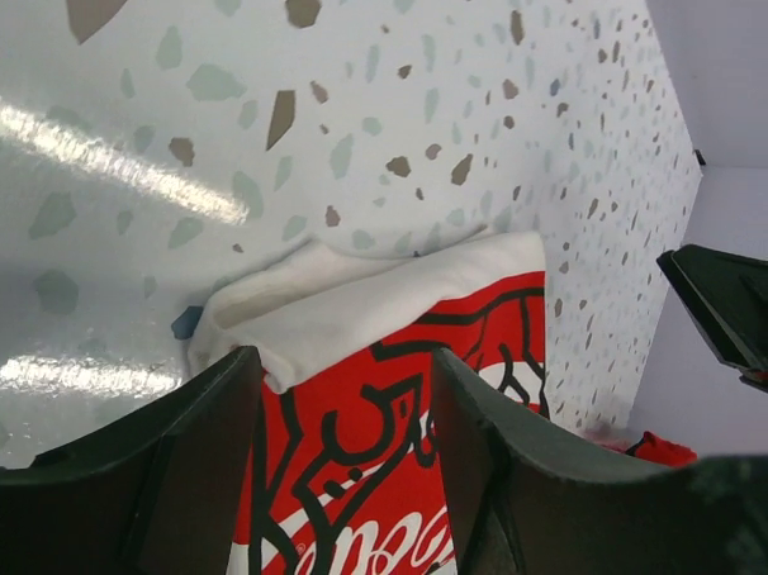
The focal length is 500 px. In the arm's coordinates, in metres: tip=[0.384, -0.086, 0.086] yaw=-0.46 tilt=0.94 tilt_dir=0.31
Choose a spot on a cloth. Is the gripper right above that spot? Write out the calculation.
Cloth: pixel (344, 492)
Going straight down, the gripper lands at: (226, 306)
Offset right in the picture ≈ 0.046 m
Offset up in the picture ≈ -0.100 m
Picture right, in the arm's axes = (cos(yaw), sin(yaw)) = (cos(-0.46), sin(-0.46)) = (0.896, -0.444)
Picture up, in the arm's axes = (-sin(yaw), cos(yaw)) = (0.444, 0.896)
Move = offset right × picture right + offset up × picture up = 0.046 × (0.896, -0.444) + (-0.100) × (0.444, 0.896) = (-0.003, -0.110) m
Goal = tip + move = (0.384, -0.086) + (-0.003, -0.110) = (0.381, -0.196) m
Distance to move = √((-0.003)² + (-0.110)²) = 0.110 m
Lined up (within 0.02 m)? 0.110 ≥ 0.02, so no
